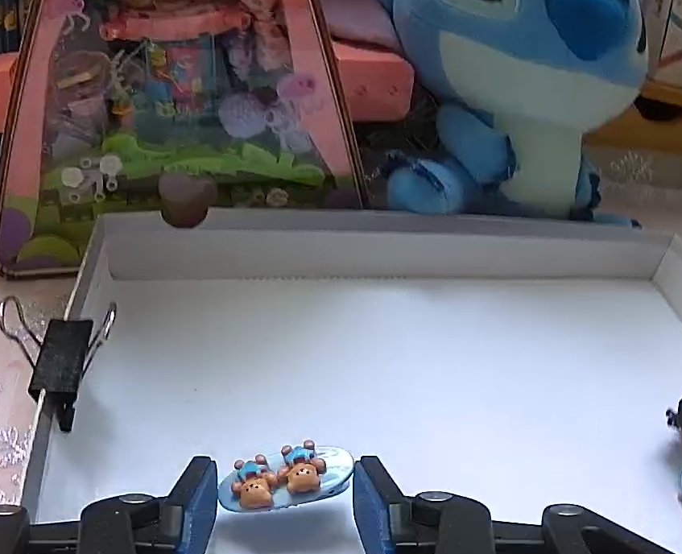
Question: Please report the distance between the lens and the blue bear hair clip at column 286, row 477.
Answer: 153mm

Question: Is point column 444, row 133 nearer to the point the photo was taken from than point column 39, row 117? Write 1 for yes and 0 for no.
Answer: 0

Question: Which is farther away in this picture, the white tray at column 455, row 375 or point column 466, row 173?
Answer: point column 466, row 173

Question: Can you tell how far point column 159, row 254 is from the camera?
Answer: 251mm

